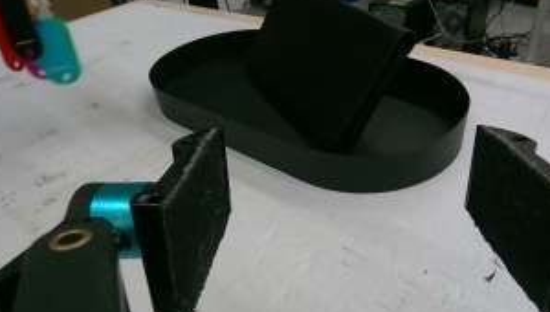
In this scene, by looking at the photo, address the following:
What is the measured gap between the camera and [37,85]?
472 millimetres

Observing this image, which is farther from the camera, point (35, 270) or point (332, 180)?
point (332, 180)

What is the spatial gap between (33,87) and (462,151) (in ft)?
1.46

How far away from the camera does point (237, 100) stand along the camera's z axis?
0.38 metres

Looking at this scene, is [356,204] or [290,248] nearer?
[290,248]

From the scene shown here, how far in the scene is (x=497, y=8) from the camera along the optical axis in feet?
6.51

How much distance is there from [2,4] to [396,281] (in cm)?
29.8

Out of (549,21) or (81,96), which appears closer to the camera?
(81,96)

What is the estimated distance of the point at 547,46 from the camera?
185.7 centimetres

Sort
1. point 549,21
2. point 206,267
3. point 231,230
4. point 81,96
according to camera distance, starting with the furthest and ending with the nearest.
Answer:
point 549,21 > point 81,96 > point 231,230 > point 206,267

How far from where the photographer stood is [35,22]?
0.29 meters

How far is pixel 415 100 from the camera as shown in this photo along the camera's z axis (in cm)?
34.0

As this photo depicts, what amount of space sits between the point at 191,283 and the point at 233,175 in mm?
200

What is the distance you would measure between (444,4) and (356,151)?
155.9 centimetres

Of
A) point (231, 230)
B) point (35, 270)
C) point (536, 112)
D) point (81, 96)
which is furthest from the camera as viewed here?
point (81, 96)

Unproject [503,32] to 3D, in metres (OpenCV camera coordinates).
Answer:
(1.213, -0.660, 2.024)

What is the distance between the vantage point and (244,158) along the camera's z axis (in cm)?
30.2

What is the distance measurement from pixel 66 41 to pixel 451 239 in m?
0.29

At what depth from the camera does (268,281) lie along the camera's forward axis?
20.8 centimetres

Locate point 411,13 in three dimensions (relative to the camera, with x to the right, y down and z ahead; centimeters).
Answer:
(54.0, -56.0, 154.7)

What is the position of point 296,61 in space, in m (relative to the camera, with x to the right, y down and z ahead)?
(0.019, -0.080, 0.341)

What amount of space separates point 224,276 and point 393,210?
107 mm

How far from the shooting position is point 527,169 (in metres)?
0.08
